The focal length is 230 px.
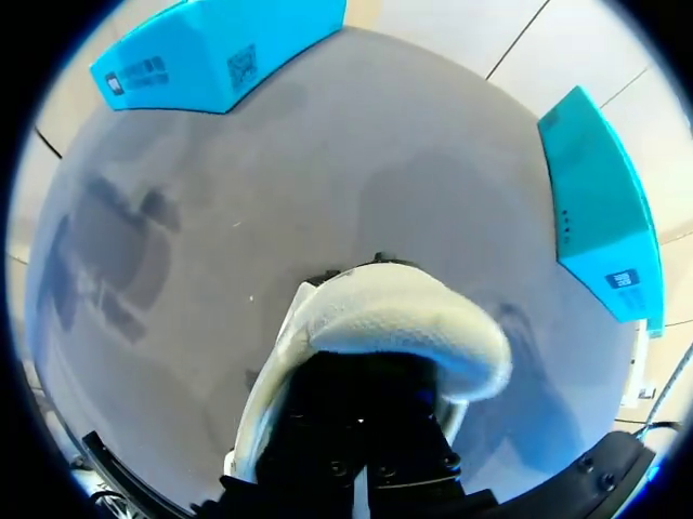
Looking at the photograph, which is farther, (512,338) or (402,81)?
(402,81)

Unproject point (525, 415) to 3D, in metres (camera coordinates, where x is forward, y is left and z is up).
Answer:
(0.159, -0.178, -0.163)

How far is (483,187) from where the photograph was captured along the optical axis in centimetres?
19.9

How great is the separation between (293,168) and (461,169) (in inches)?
6.23

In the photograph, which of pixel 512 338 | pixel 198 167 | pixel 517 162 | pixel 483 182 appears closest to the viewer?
pixel 198 167

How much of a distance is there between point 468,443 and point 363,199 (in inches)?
9.31

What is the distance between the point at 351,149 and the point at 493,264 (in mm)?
161

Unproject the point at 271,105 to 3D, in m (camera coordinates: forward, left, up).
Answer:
(0.176, 0.092, 0.163)

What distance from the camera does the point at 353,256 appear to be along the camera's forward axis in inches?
6.30

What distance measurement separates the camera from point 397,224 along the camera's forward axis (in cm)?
17.1

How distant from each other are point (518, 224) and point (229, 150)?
0.961ft

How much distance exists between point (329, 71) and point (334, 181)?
173mm

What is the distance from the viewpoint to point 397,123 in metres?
0.20

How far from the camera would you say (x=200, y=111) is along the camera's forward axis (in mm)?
161

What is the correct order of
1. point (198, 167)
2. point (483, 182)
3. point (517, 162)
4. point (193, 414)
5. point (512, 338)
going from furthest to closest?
point (517, 162)
point (483, 182)
point (512, 338)
point (198, 167)
point (193, 414)

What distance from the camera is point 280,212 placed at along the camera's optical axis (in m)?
0.16

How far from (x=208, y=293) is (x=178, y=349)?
2.14 inches

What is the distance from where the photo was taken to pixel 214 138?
0.16 metres

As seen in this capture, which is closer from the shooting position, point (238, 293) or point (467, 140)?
point (238, 293)

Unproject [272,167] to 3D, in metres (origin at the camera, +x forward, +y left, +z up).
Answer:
(0.163, 0.073, 0.081)

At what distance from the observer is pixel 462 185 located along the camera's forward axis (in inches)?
7.60

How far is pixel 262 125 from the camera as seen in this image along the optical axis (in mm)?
169

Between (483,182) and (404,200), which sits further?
(483,182)
